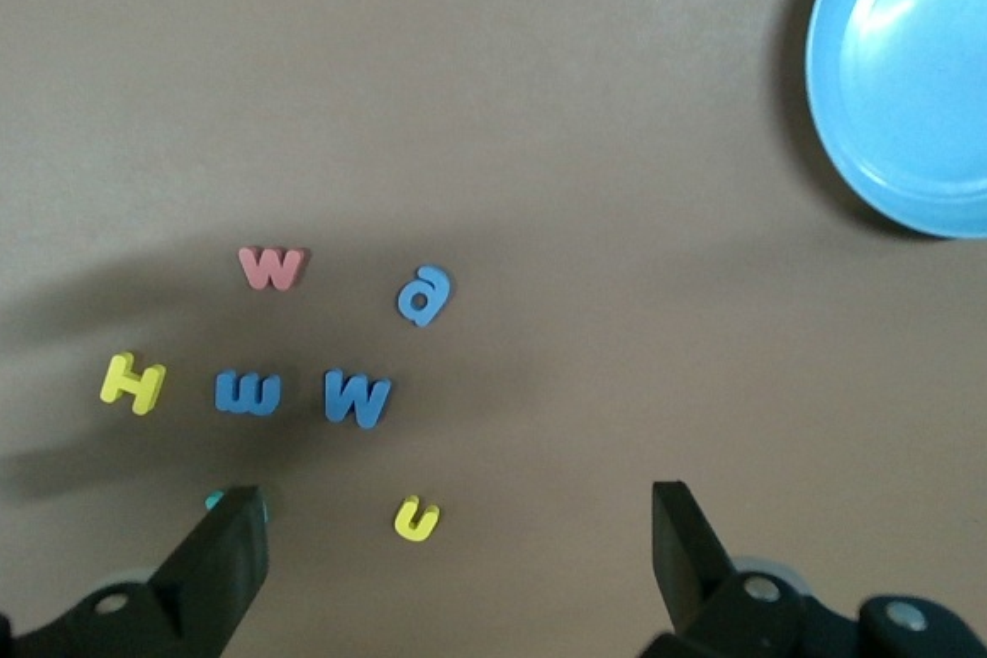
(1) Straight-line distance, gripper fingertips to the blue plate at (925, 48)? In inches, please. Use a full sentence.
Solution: The blue plate is located 13.9 inches from the end effector's fingertips.
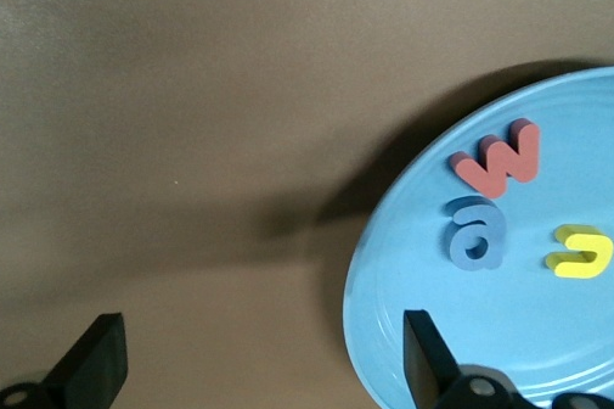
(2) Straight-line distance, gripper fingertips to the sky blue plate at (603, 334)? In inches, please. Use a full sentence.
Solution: The sky blue plate is located 7.1 inches from the end effector's fingertips.
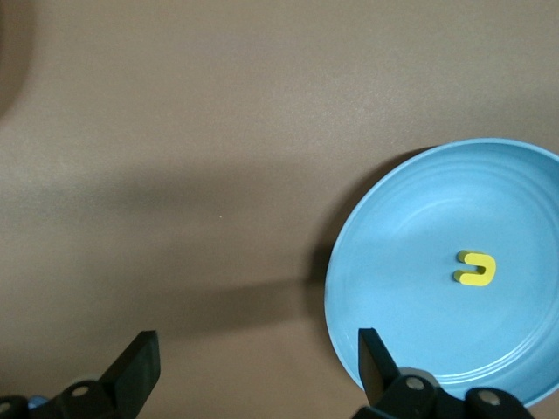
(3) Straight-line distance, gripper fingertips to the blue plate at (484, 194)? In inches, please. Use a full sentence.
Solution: The blue plate is located 7.0 inches from the end effector's fingertips.
